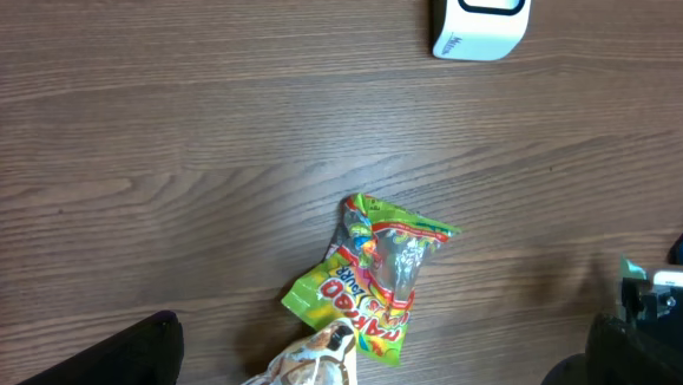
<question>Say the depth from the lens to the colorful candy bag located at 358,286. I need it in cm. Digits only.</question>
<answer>36.8</answer>
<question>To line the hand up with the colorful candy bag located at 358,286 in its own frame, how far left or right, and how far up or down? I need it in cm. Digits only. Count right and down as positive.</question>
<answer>(-2.1, 16.5)</answer>
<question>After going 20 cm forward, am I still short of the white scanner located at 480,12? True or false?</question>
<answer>true</answer>
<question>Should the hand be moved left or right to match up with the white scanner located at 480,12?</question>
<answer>right</answer>
